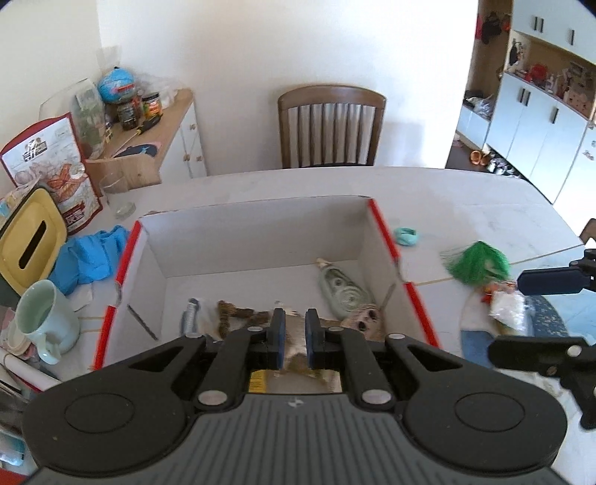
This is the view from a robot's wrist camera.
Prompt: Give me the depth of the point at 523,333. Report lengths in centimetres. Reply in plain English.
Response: Roughly 29.6 centimeters from the viewpoint.

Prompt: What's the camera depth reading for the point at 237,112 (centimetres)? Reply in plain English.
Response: Its depth is about 105.0 centimeters.

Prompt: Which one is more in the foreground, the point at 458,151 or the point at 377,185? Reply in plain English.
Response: The nearer one is the point at 377,185.

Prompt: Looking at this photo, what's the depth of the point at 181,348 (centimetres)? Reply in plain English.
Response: 8.8 centimeters from the camera.

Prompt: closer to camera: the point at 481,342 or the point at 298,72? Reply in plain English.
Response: Pretty sure it's the point at 481,342.

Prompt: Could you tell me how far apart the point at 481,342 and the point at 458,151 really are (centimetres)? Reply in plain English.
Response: Just about 276.6 centimeters.

